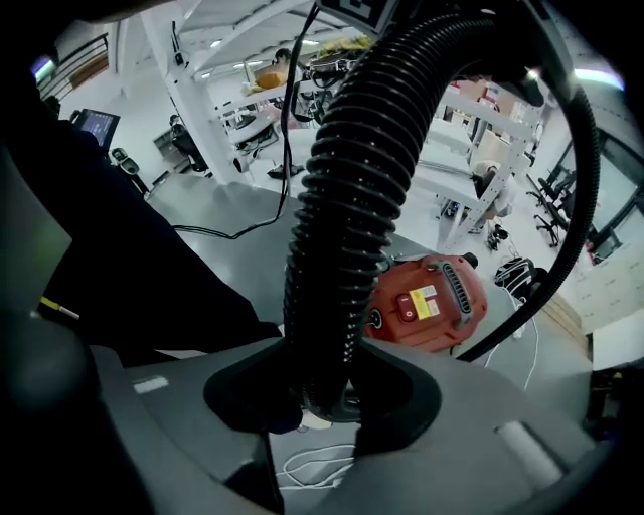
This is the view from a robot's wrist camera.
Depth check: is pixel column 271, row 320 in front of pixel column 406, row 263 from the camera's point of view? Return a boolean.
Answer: False
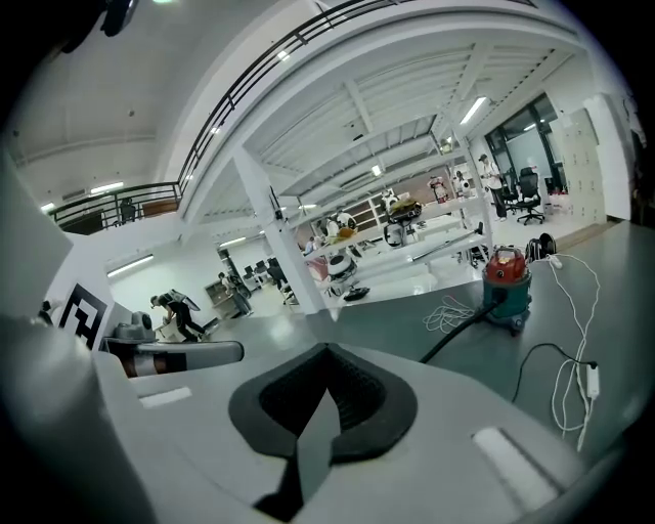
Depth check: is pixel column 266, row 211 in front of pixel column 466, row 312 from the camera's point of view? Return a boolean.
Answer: False
